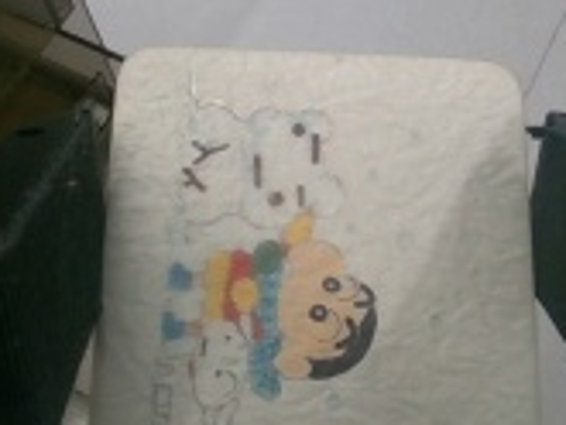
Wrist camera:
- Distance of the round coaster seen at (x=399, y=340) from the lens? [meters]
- No round coaster in view, so I can't say.
